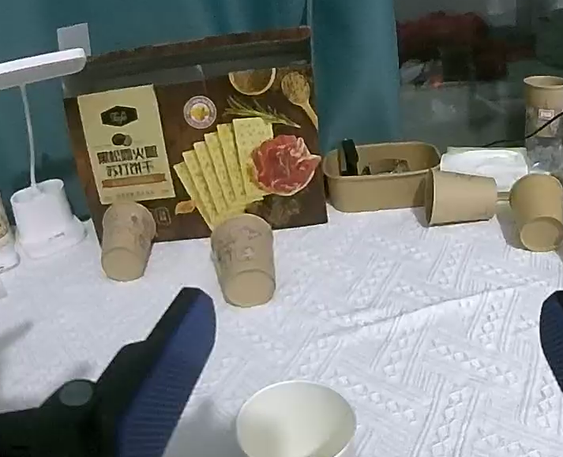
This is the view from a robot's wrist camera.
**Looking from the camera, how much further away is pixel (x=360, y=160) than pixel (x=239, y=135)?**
11.6 cm

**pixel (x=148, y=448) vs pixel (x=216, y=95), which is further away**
Pixel (x=216, y=95)

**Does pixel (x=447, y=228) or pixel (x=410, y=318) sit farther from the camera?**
Pixel (x=447, y=228)

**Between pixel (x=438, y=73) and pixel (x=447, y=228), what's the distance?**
62.3 cm

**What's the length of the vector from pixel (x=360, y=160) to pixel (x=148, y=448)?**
67.4 cm

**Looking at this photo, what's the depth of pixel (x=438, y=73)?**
107.8 cm

